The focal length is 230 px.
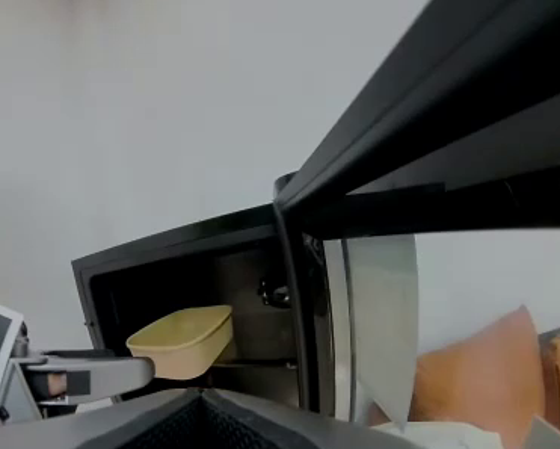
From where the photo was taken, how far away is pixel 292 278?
0.19 m

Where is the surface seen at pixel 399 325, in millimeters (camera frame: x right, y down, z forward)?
(68, 51, 118)

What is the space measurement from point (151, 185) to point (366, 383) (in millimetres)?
721

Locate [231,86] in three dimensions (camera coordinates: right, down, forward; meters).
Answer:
(-0.114, -0.396, 0.631)

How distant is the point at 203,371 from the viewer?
216mm

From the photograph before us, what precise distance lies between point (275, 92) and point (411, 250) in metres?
0.63

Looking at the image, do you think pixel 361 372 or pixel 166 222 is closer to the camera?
pixel 361 372

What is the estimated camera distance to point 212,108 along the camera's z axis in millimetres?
636

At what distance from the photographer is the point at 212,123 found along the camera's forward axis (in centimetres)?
63.4

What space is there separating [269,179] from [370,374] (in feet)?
1.72

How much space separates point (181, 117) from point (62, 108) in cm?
52.9

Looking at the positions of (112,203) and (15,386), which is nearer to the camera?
(15,386)

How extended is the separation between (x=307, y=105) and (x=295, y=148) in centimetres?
12.2

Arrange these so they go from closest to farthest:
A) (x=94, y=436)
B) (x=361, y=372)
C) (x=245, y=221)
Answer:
(x=94, y=436) < (x=361, y=372) < (x=245, y=221)

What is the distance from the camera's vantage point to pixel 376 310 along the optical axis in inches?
5.53

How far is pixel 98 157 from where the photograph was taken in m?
0.67

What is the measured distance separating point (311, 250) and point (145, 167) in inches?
26.61

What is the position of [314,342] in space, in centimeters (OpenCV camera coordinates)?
(3.3, 9.4, 17.7)

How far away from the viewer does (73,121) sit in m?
0.66

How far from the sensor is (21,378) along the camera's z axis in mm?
59

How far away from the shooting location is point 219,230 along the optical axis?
0.834ft

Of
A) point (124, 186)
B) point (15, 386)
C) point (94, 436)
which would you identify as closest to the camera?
point (94, 436)
